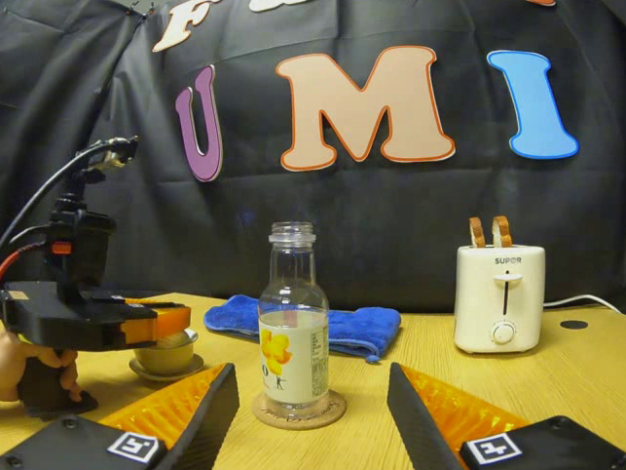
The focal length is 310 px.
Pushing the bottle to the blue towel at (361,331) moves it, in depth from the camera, farther
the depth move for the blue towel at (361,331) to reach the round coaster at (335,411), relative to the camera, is closer
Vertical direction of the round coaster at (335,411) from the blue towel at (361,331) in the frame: down
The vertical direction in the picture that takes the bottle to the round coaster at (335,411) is down.
